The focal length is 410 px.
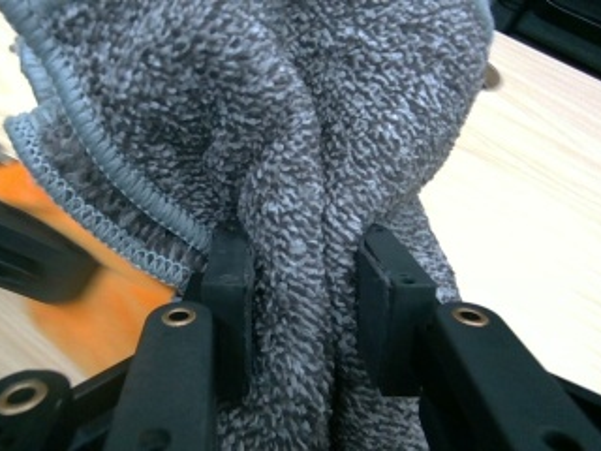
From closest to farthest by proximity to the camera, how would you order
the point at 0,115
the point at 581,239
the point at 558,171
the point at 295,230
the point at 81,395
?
the point at 81,395 → the point at 295,230 → the point at 0,115 → the point at 581,239 → the point at 558,171

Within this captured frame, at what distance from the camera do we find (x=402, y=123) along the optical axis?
0.087 meters

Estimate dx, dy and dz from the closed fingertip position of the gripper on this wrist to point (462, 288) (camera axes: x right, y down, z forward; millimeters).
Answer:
(98, 31, 141)

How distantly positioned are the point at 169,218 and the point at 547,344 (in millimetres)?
243

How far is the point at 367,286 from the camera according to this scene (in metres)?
0.080

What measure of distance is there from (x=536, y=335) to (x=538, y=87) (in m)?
0.250

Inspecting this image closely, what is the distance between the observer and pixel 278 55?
7.6cm

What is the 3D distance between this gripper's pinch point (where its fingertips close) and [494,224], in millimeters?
219

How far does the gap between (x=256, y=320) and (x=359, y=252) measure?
25 mm

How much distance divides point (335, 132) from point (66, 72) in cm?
5.3

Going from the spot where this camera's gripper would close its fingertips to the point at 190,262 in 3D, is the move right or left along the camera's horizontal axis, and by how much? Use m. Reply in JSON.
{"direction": "left", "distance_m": 0.024}

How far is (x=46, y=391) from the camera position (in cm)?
5.2

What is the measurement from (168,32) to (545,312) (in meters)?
0.268

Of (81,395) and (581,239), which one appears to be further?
(581,239)

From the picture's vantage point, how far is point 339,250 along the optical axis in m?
0.086

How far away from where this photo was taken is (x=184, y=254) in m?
0.090

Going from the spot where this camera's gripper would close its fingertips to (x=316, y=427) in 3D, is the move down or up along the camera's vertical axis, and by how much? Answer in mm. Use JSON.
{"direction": "down", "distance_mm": 31}

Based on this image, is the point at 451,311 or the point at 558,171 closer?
the point at 451,311

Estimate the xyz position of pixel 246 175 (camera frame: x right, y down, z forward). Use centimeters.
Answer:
(-1.1, -1.0, 8.2)

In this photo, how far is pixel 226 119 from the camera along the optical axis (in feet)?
0.255

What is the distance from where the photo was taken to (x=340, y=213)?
0.285ft

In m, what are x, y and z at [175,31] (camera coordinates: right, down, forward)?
(-0.022, -0.034, 0.070)

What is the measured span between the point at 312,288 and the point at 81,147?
0.175ft

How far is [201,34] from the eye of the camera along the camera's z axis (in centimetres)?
7.1

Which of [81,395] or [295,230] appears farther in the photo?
[295,230]

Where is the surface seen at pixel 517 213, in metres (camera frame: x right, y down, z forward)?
(0.150, -0.009, 0.298)

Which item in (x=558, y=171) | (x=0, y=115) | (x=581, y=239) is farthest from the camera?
(x=558, y=171)
